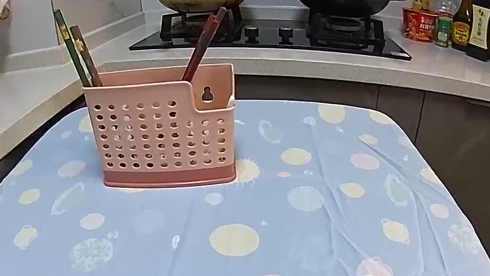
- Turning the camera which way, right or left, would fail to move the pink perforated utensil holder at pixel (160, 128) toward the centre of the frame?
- Right
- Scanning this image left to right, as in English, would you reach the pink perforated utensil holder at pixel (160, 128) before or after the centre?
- Before
